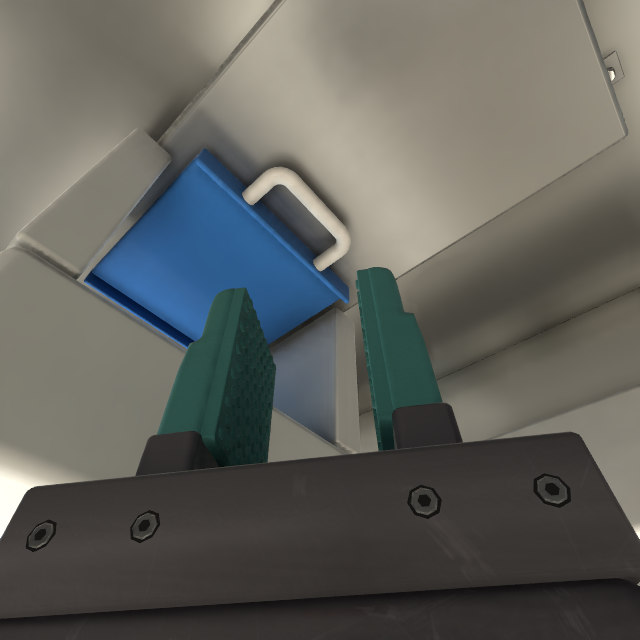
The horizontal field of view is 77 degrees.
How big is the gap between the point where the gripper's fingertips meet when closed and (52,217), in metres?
0.150

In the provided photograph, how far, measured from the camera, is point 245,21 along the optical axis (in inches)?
11.23

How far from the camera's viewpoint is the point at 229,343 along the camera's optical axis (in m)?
0.102

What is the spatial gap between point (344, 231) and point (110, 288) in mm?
224

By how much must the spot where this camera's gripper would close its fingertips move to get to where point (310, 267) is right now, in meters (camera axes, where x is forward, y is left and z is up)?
(0.204, 0.005, 0.045)

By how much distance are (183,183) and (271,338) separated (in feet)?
0.565

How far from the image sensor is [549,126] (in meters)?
0.280

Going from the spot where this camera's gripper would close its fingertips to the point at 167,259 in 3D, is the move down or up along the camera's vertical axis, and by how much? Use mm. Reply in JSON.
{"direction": "up", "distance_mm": 54}

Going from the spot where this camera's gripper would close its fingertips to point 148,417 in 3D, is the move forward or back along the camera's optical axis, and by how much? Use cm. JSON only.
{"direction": "forward", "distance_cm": 5.0}

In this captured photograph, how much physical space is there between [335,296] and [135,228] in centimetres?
18.0

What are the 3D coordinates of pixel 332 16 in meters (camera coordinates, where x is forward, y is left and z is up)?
(0.242, -0.008, 0.183)

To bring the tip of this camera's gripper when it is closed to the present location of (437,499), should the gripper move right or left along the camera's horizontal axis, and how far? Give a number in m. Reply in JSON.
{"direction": "right", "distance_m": 0.020}

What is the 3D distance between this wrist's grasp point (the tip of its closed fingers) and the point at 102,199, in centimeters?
16.6

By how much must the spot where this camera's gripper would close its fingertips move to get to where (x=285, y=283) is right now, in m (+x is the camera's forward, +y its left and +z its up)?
(0.233, 0.029, 0.034)

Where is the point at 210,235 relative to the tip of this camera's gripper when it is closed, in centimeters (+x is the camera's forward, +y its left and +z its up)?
(20.1, 8.8, 7.1)

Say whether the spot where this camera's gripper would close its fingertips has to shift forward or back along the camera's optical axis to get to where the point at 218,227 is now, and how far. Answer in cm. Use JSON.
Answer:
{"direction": "forward", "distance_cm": 19.6}

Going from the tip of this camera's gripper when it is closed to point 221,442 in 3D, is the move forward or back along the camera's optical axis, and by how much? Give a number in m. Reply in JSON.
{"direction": "back", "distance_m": 0.046}

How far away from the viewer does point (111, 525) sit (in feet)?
0.210

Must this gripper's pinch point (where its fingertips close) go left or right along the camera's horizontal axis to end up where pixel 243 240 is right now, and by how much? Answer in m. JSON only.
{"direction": "left", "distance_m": 0.061}

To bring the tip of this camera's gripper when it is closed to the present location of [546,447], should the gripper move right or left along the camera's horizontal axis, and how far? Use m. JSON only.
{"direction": "right", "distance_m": 0.037}
